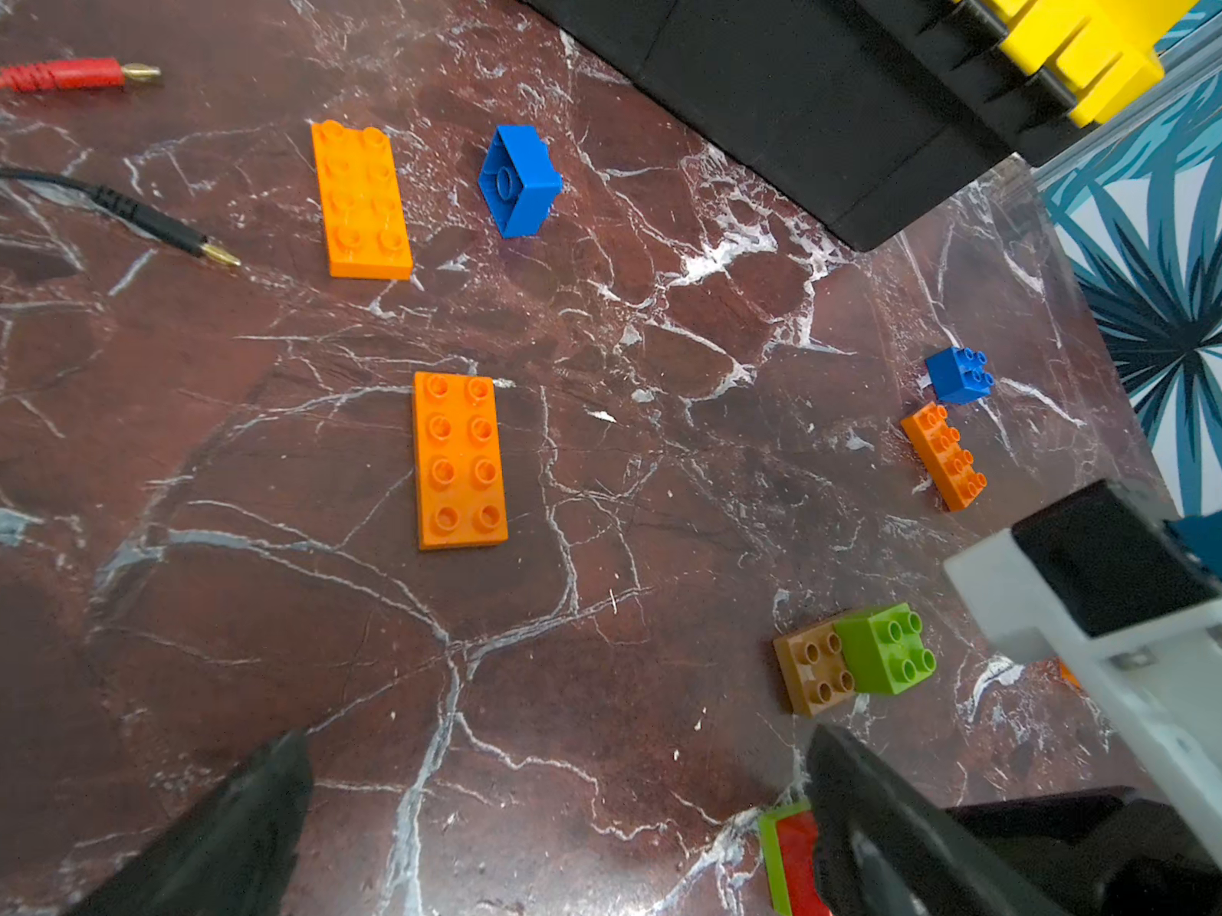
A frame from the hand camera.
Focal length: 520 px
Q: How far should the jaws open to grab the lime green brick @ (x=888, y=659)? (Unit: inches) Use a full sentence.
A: The breadth of the lime green brick @ (x=888, y=659) is about 1.4 inches.
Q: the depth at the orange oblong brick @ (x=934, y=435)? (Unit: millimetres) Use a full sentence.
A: The z-distance from the camera to the orange oblong brick @ (x=934, y=435) is 339 millimetres.
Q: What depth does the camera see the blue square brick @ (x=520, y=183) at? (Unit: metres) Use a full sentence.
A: Measured from the camera, the blue square brick @ (x=520, y=183) is 0.234 metres away.
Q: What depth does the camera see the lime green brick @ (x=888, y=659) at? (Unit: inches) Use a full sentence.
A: Seen from the camera, the lime green brick @ (x=888, y=659) lies at a depth of 9.2 inches.
